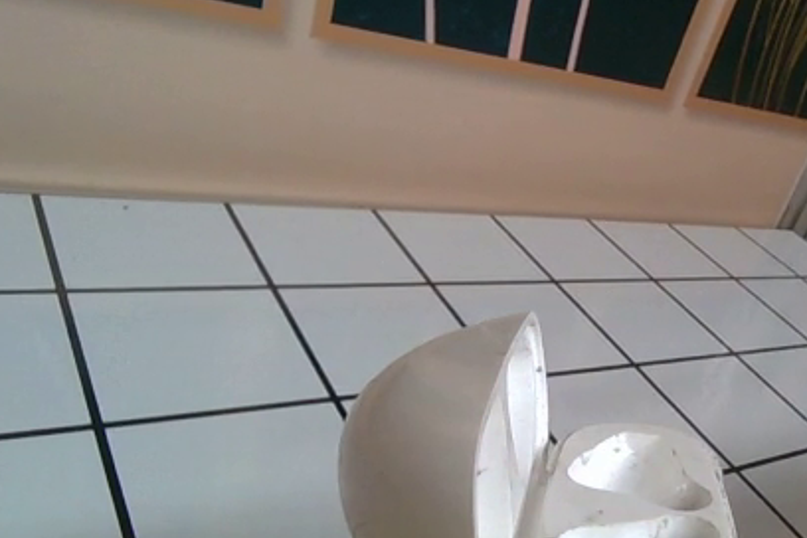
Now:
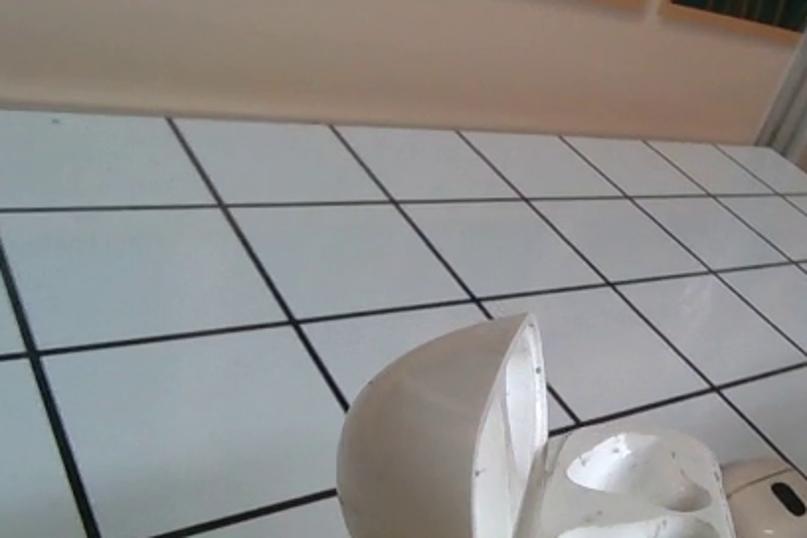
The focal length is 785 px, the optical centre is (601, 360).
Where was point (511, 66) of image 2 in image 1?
[544, 155]
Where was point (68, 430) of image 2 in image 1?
[127, 498]
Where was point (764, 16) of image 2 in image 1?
[785, 108]
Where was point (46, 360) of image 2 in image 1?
[110, 432]
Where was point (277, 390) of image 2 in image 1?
[319, 464]
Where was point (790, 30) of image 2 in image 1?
out of view
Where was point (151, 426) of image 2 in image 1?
[202, 496]
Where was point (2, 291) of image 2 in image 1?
[73, 366]
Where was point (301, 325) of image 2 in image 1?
[342, 401]
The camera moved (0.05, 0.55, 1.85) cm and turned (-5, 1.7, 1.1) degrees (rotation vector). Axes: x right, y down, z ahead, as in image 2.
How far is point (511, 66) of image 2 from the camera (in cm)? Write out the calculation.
In image 1: (544, 155)
Lens distortion: small
Corrected for the turn = (544, 155) rotated by (5, -1.7, -1.1) degrees = (514, 81)
Shift in y = 81 - 66 = 15 px
Pixels from centre = 81 - 360 = -279 px
Depth = (focal length × move down - pixels from centre × move ahead) / shift = (785 × 0.55 - (-279) × 1.85) / 15 = (431.75 - (-516.15)) / 15 = 947.9 / 15 = 63.2 cm
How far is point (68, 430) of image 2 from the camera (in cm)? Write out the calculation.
In image 1: (127, 498)
Lens distortion: small
Corrected for the turn = (127, 498) rotated by (5, -1.7, -1.1) degrees = (103, 439)
Shift in x = 103 - 68 = 35 px
Pixels from centre = 103 - 601 = -498 px
Depth = (focal length × move right - pixels from centre × move ahead) / shift = (785 × 0.05 - (-498) × 1.85) / 35 = (39.25 - (-921.3)) / 35 = 960.55 / 35 = 27.4 cm
